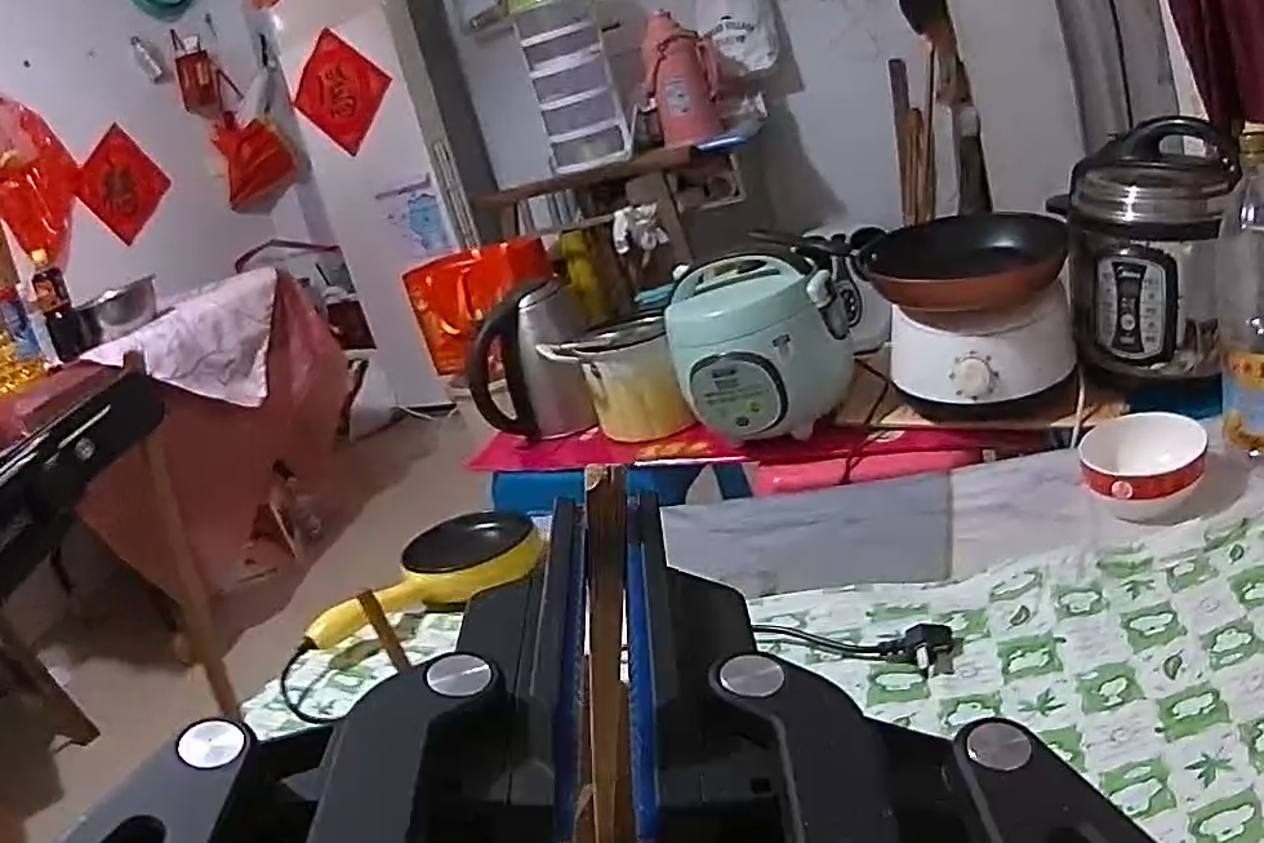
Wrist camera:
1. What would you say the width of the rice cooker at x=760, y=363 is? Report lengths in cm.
19.0 cm
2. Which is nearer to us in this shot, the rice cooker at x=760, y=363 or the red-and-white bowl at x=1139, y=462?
The red-and-white bowl
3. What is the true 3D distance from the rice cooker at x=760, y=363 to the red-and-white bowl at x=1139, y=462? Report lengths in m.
0.434 m
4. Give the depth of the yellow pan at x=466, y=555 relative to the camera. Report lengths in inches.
31.0 in
